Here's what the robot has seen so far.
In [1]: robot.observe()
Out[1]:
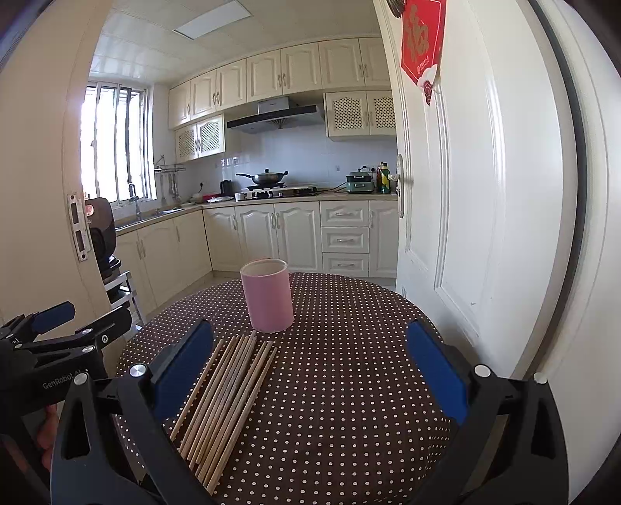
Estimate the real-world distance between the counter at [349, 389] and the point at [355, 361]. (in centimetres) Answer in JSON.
{"estimate_cm": 5.4}
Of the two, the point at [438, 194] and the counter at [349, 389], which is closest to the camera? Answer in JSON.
{"estimate": "counter at [349, 389]"}
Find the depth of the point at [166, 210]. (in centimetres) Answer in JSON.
{"estimate_cm": 222.6}
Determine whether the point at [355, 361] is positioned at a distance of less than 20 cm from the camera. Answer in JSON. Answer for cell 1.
{"estimate": false}
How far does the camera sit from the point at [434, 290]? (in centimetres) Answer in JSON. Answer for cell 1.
{"estimate_cm": 57.2}
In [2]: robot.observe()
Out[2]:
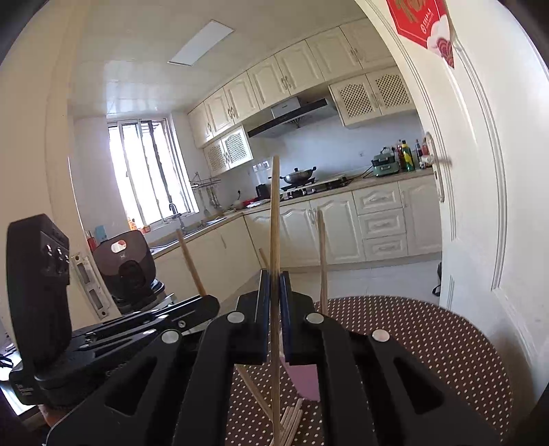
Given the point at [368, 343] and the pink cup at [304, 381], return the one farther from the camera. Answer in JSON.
{"estimate": "pink cup at [304, 381]"}
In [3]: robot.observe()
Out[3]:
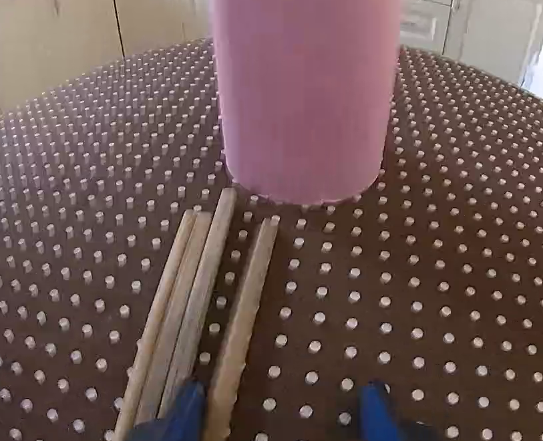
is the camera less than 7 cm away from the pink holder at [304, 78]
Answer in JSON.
{"estimate": false}
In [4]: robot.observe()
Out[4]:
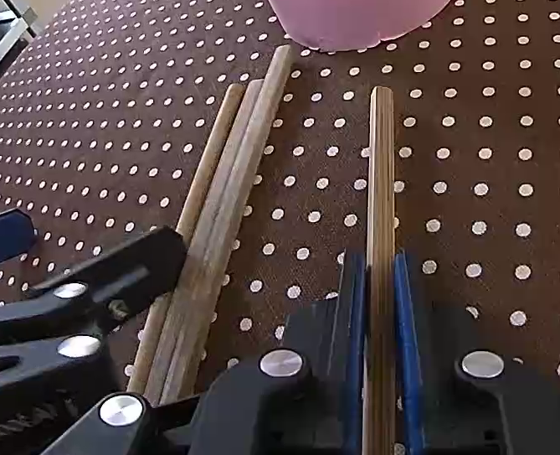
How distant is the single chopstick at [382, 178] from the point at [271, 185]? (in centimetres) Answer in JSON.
{"estimate_cm": 4.2}
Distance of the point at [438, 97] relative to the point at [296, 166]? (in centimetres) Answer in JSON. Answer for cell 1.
{"estimate_cm": 202.2}
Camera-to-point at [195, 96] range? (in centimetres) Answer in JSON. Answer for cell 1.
{"estimate_cm": 193.4}
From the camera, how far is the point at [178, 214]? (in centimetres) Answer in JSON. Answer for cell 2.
{"estimate_cm": 208.6}
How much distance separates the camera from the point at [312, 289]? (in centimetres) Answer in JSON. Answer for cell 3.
{"estimate_cm": 15.4}
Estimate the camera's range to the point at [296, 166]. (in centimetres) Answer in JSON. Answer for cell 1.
{"estimate_cm": 232.1}
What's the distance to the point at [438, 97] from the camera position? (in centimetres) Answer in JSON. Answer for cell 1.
{"estimate_cm": 41.5}
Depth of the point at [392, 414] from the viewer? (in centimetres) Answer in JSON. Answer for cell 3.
{"estimate_cm": 9.0}
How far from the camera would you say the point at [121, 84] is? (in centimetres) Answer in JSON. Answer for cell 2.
{"estimate_cm": 118.4}
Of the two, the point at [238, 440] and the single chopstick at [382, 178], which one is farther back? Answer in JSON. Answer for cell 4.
{"estimate": "single chopstick at [382, 178]"}
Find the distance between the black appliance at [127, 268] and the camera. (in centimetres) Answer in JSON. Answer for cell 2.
{"estimate_cm": 69.5}
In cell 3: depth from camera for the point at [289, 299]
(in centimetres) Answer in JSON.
{"estimate_cm": 15.2}
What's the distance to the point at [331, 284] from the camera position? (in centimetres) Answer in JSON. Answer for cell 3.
{"estimate_cm": 15.6}
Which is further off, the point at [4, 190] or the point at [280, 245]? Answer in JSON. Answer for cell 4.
{"estimate": "point at [4, 190]"}
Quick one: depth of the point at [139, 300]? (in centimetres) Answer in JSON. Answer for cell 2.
{"estimate_cm": 73.5}
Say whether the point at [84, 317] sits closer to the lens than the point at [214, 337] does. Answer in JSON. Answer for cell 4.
{"estimate": true}
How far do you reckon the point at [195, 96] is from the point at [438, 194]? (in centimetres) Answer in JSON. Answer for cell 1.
{"estimate_cm": 259.4}
